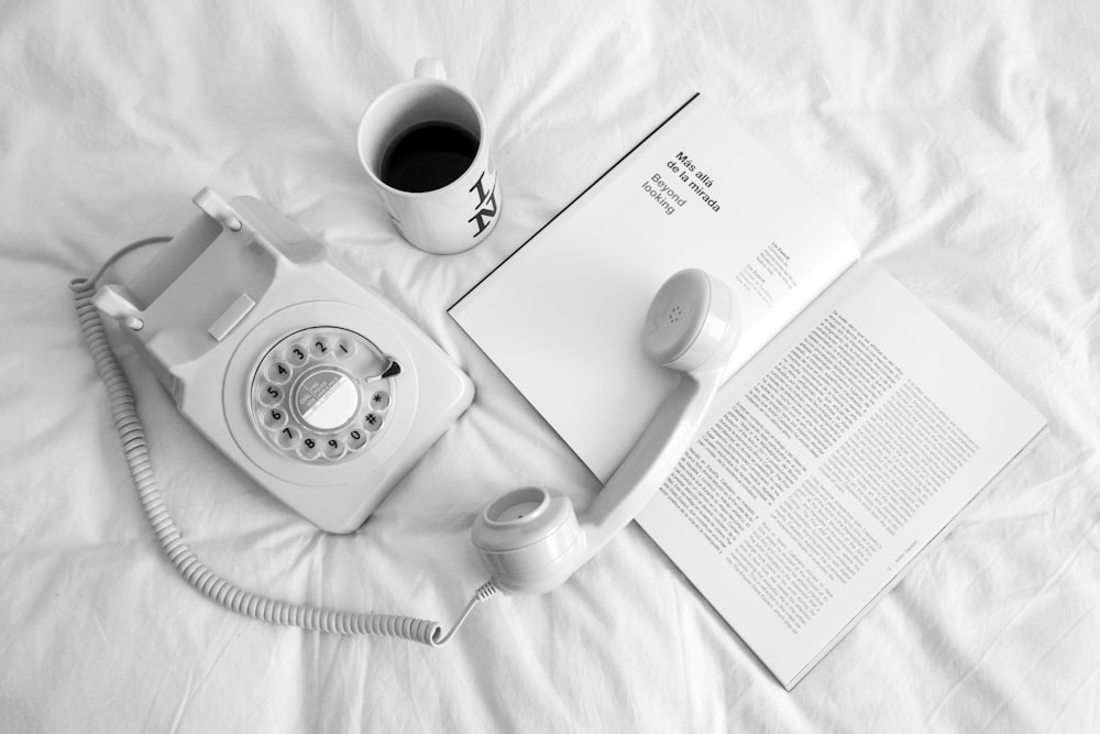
The white ceramic mug at (446, 201) has a depth from the camera of 0.626 m.
The straight-line distance between the dial center disc at (326, 397) and the white rotary telephone at (361, 397) is 0.022 m.
The estimated depth of the magazine page at (833, 467) from the camera is 0.679 m.
The distance between the lens and the open magazine at (793, 394) is 0.688 m.
